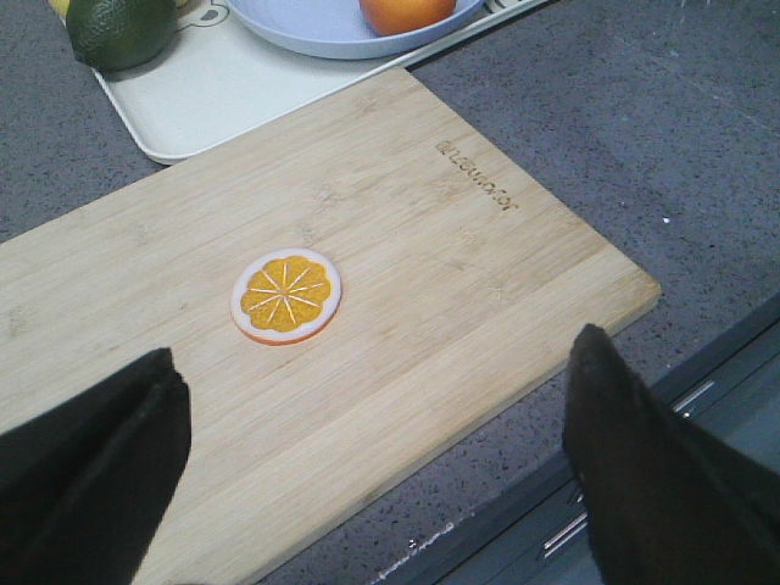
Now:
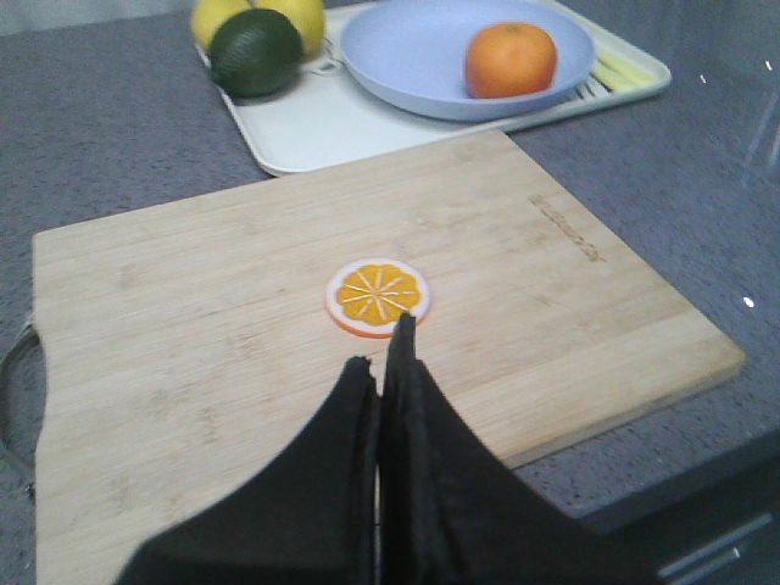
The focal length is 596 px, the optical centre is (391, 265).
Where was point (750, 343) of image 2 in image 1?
[670, 269]
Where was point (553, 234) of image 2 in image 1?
[464, 185]
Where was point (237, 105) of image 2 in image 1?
[112, 82]
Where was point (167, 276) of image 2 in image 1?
[60, 311]
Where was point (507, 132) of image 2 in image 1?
[411, 66]
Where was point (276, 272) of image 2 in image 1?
[176, 285]
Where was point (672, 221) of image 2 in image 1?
[587, 143]
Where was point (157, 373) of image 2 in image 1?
hidden
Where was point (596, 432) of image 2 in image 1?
[521, 399]
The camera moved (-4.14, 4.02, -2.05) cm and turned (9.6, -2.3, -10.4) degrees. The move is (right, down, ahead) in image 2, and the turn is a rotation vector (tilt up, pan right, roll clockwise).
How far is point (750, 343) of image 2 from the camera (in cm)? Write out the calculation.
Same point in image 1: (670, 269)
Lens distortion: small
Corrected for the turn = (670, 269) rotated by (-9.6, 2.3, 10.4) degrees = (692, 426)
Shift in y = 426 - 343 = 83 px
Pixels from centre = 426 - 265 = 161 px
Depth = (focal length * move down - pixels from centre * move ahead) / shift = (596 * 4.02 - 161 * (-2.05)) / 83 = (2395.92 - (-330.05)) / 83 = 2725.97 / 83 = 32.8 cm
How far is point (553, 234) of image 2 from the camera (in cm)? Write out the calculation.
Same point in image 1: (464, 185)
Lens distortion: small
Corrected for the turn = (464, 185) rotated by (-9.6, 2.3, 10.4) degrees = (492, 301)
Shift in y = 301 - 234 = 67 px
Pixels from centre = 301 - 265 = 36 px
Depth = (focal length * move down - pixels from centre * move ahead) / shift = (596 * 4.02 - 36 * (-2.05)) / 67 = (2395.92 - (-73.8)) / 67 = 2469.72 / 67 = 36.9 cm
